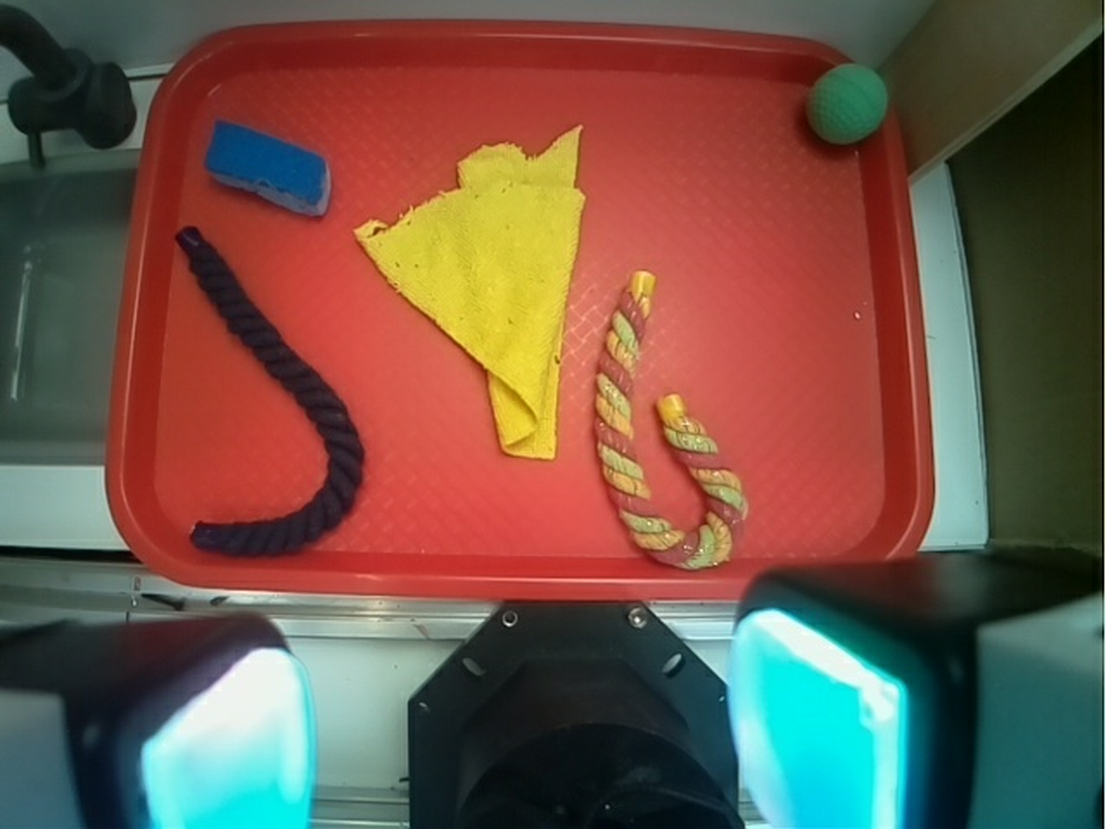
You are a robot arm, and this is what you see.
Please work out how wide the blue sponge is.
3.0cm.

